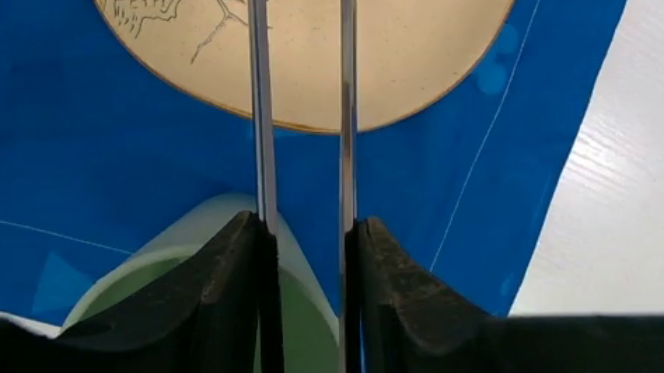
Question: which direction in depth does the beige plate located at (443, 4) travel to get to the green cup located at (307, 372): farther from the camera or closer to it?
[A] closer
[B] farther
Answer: [A] closer

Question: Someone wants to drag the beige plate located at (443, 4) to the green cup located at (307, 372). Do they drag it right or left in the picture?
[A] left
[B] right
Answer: [A] left

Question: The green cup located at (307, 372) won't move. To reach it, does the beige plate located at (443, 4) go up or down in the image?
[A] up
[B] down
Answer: [B] down

